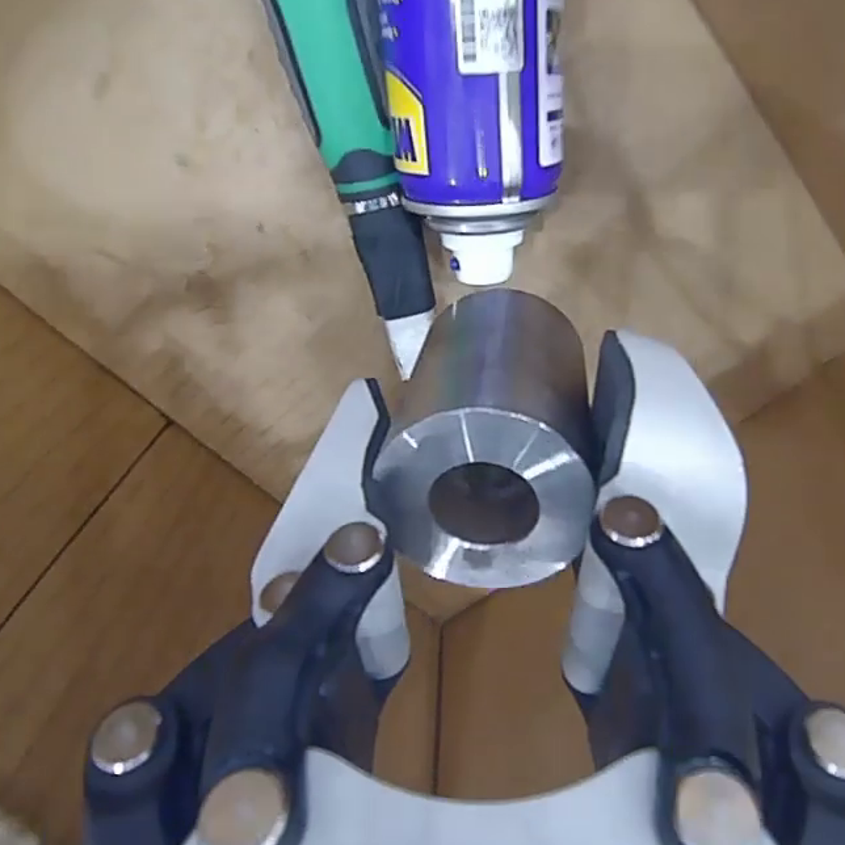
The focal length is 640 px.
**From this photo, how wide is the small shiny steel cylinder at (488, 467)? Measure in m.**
The small shiny steel cylinder at (488, 467) is roughly 0.033 m across.

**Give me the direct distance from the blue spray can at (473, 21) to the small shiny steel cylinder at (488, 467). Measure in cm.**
The 3D distance between the blue spray can at (473, 21) and the small shiny steel cylinder at (488, 467) comes to 10.1 cm.

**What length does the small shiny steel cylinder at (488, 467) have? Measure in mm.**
Measured along its longest side, the small shiny steel cylinder at (488, 467) is about 57 mm.

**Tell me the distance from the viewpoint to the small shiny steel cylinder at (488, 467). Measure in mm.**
The estimated depth of the small shiny steel cylinder at (488, 467) from the camera is 104 mm.

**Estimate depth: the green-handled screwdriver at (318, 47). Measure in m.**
In camera coordinates, the green-handled screwdriver at (318, 47) has a depth of 0.159 m.

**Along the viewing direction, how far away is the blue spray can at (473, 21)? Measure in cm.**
In camera coordinates, the blue spray can at (473, 21) has a depth of 14.2 cm.

